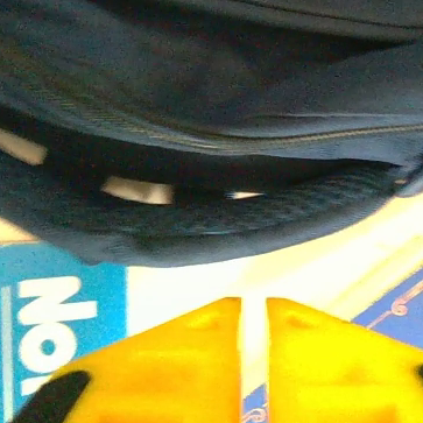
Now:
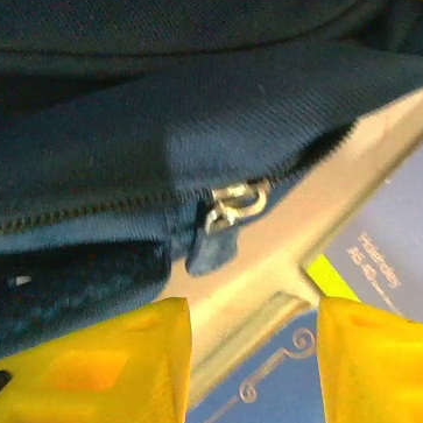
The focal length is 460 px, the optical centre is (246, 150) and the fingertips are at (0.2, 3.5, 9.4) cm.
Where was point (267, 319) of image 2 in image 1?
[412, 255]
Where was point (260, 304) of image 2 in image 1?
[403, 244]
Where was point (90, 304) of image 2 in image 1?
[346, 205]
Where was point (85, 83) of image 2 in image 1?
[369, 43]
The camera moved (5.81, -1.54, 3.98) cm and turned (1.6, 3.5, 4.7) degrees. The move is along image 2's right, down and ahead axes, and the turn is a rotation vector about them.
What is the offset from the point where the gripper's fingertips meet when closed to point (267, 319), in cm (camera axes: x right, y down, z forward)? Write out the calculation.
Same point in image 1: (412, 255)
Lens distortion: small
With the camera's turn undone = (412, 255) rotated by (-1.6, -3.5, -4.7) degrees = (390, 254)
Shift in x = 390 − 267 = 123 px
Pixels from centre = 390 − 246 = 144 px
Depth = (focal length × move right − pixels from centre × move ahead) ÷ shift = (460 × 5.81 − 144 × 3.98) ÷ 123 = (2672.6 − 573.12) ÷ 123 = 2099.48 ÷ 123 = 17.1 cm
Right of the camera = (x − centre x) × depth ÷ focal length = (267 − 246) × 17.1 ÷ 460 = 0.8 cm
Down from the camera = (y − centre y) × depth ÷ focal length = (319 − 150) × 17.1 ÷ 460 = 6.3 cm
From the fingertips = (right, down, depth) − fingertips = (0.8, 6.3, 17.1) − (0.2, 3.5, 9.4) = (0.6, 2.8, 7.7) cm
Between the fingers? no
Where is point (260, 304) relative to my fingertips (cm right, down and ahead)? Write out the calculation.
Same point in image 1: (403, 244)
Lens distortion: small
With the camera's turn undone = (403, 244) rotated by (-1.6, -3.5, -4.7) degrees = (381, 244)
Shift in x = 381 − 260 = 121 px
Pixels from centre = 381 − 246 = 135 px
Depth = (focal length × move right − pixels from centre × move ahead) ÷ shift = (460 × 5.81 − 135 × 3.98) ÷ 121 = (2672.6 − 537.3) ÷ 121 = 2135.3 ÷ 121 = 17.6 cm
Right of the camera = (x − centre x) × depth ÷ focal length = (260 − 246) × 17.6 ÷ 460 = 0.5 cm
Down from the camera = (y − centre y) × depth ÷ focal length = (304 − 150) × 17.6 ÷ 460 = 5.9 cm
From the fingertips = (right, down, depth) − fingertips = (0.5, 5.9, 17.6) − (0.2, 3.5, 9.4) = (0.3, 2.4, 8.2) cm
Between the fingers? no
